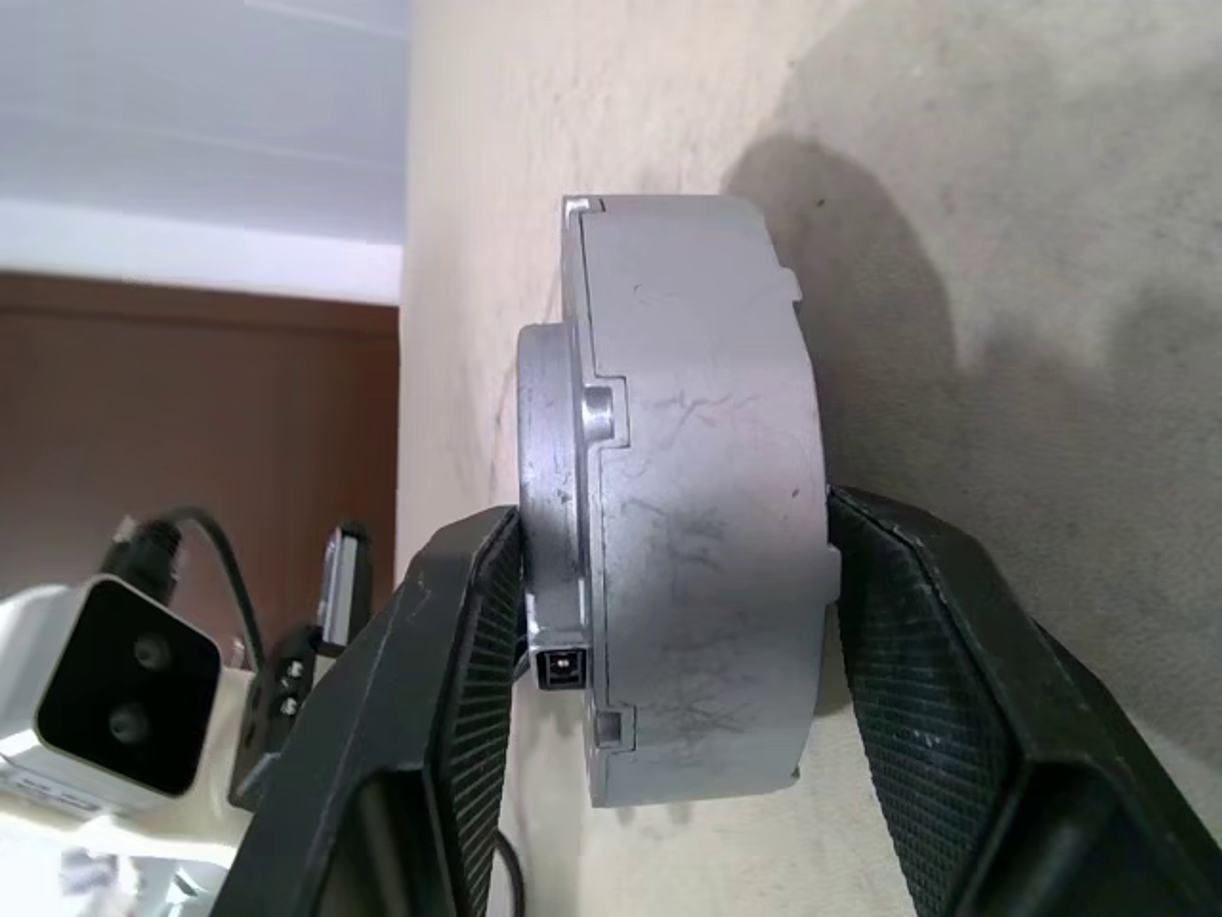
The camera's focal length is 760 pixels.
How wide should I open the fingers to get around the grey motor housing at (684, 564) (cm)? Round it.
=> 4 cm
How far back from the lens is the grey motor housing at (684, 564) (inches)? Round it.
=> 3 in
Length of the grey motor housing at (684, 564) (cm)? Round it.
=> 8 cm
